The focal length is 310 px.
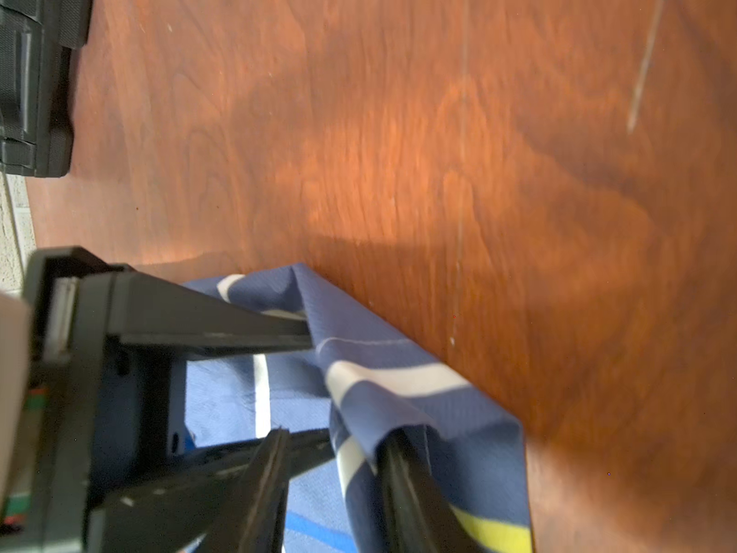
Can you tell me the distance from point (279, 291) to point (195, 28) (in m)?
0.148

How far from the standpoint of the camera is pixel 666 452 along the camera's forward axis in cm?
8.2

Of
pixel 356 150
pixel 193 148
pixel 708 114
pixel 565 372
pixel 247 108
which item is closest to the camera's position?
pixel 708 114

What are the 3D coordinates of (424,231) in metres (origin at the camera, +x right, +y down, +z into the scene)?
(0.018, -0.014, 0.107)

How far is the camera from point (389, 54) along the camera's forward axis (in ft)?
0.343

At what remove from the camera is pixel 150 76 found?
0.645ft

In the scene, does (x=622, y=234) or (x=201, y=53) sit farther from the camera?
(x=201, y=53)

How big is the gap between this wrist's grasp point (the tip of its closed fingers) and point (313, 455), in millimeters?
27

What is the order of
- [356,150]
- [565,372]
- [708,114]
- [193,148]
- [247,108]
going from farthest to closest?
[193,148]
[247,108]
[356,150]
[565,372]
[708,114]

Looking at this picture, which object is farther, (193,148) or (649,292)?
(193,148)

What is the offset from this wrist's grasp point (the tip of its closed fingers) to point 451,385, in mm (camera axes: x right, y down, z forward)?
(34, -18, 6)

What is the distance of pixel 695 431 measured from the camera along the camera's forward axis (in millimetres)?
78

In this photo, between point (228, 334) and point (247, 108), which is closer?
point (228, 334)

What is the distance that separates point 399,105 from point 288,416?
0.445ft

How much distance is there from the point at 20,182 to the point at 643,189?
2.889 feet

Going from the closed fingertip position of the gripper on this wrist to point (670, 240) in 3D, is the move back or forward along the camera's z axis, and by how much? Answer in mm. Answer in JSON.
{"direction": "back", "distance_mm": 19}

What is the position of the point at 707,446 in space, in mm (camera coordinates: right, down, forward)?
(76, 36, 78)

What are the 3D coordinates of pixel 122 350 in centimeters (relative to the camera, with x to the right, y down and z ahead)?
(-8.2, 2.3, 9.6)

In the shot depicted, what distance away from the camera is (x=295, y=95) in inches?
5.08

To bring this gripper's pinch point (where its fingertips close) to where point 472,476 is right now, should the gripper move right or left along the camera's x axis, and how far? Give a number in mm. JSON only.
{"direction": "right", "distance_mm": 39}

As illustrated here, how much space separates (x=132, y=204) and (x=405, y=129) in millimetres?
249

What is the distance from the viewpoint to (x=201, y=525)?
0.098 metres

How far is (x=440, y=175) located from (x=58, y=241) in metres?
0.549

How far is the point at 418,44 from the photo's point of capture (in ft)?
0.325

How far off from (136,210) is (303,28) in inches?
8.11

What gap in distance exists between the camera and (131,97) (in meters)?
0.217

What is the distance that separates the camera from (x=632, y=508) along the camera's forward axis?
0.087m
